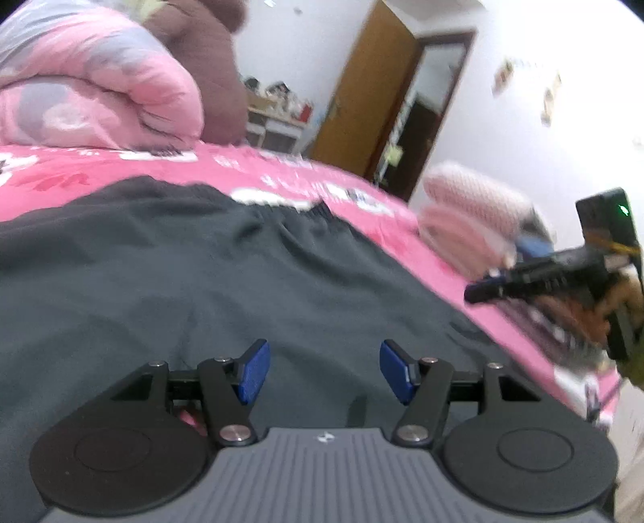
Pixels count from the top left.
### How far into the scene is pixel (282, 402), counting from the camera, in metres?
0.16

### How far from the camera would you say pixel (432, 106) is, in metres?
2.68

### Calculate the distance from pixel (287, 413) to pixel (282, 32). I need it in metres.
2.77

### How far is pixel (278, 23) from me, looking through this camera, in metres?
1.84

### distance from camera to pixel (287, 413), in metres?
0.16

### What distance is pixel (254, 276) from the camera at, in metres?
0.27

